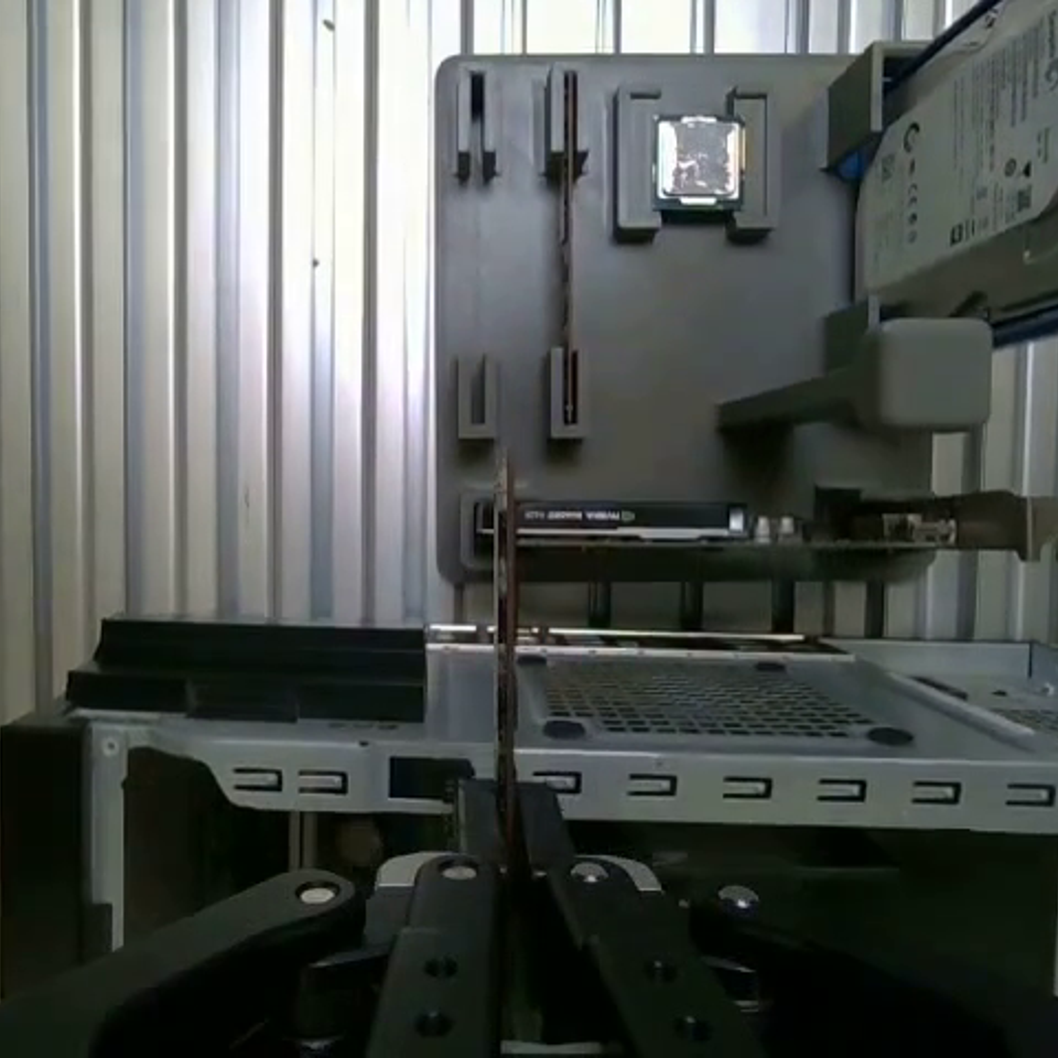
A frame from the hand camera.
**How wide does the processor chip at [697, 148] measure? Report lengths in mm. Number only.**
33

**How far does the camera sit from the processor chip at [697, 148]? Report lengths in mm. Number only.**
341

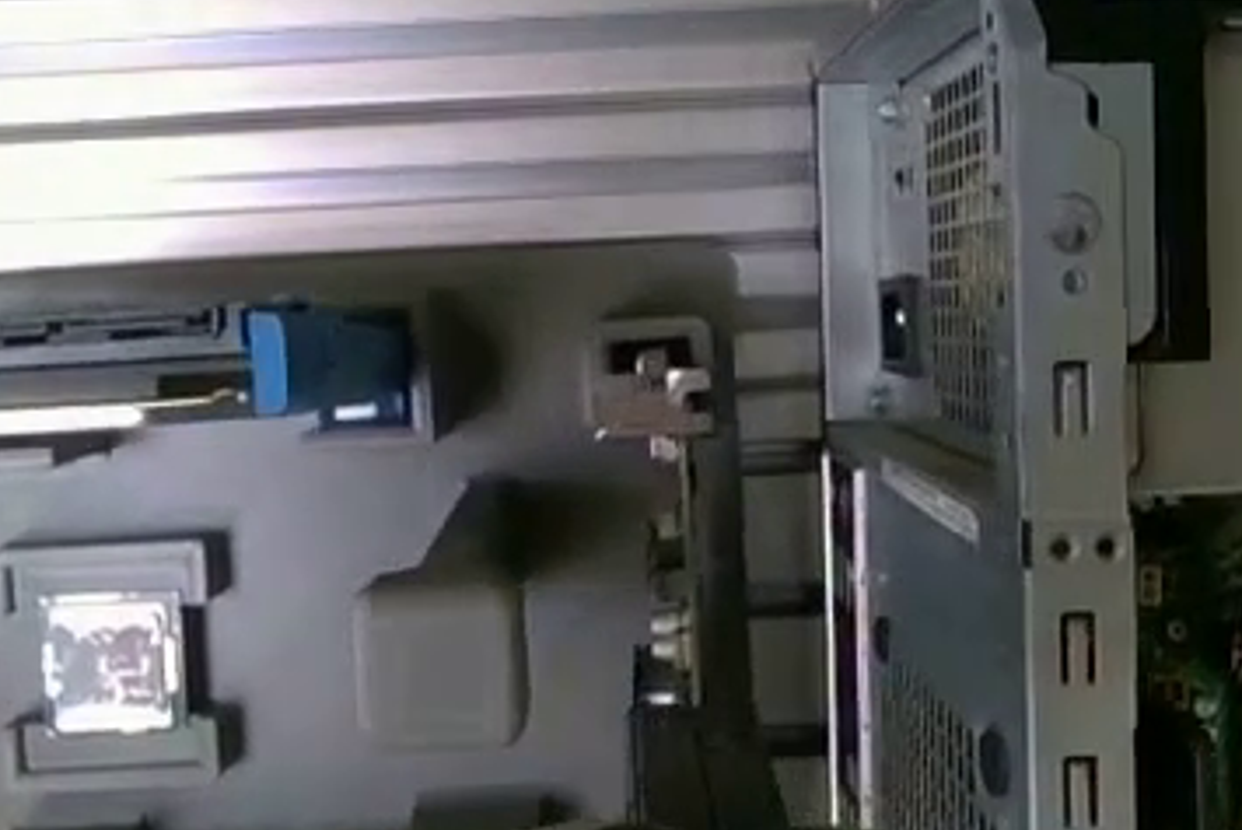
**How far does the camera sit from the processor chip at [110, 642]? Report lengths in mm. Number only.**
361

